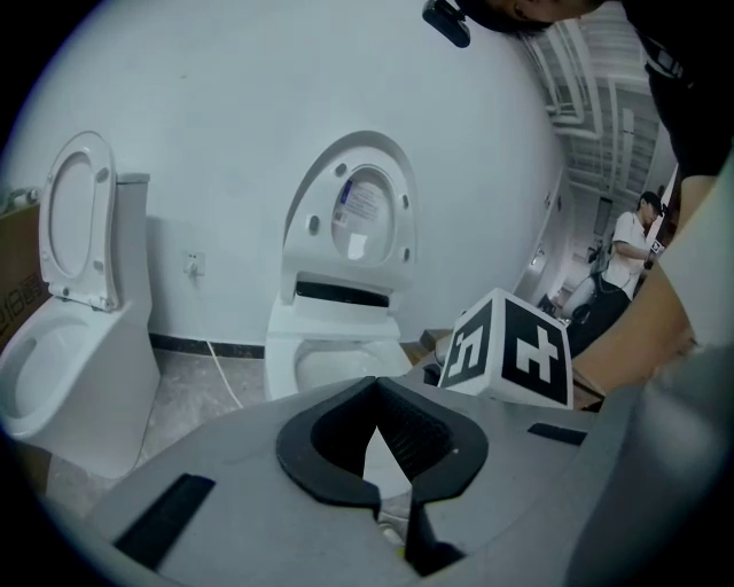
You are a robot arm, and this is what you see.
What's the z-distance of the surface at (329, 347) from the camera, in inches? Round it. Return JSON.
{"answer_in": 22}

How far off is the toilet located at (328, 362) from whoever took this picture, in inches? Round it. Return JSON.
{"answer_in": 22}

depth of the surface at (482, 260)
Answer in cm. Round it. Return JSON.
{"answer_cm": 110}

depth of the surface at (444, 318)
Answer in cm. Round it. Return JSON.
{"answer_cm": 122}

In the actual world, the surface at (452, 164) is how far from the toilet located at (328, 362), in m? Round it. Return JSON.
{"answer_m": 1.00}

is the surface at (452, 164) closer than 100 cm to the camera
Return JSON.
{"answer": true}

